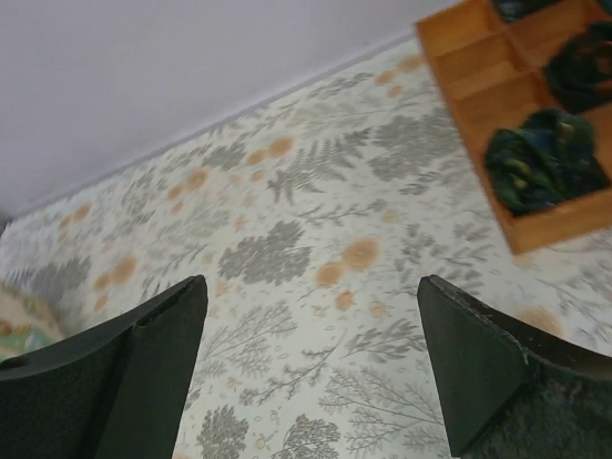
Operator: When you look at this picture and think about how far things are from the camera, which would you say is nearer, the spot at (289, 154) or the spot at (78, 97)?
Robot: spot at (289, 154)
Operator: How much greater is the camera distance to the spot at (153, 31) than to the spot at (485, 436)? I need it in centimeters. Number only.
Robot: 54.1
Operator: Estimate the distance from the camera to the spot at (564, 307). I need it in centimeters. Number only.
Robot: 34.8
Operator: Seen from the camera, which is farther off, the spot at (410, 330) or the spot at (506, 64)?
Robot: spot at (506, 64)
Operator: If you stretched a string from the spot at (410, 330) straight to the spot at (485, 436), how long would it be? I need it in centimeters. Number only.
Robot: 31.3
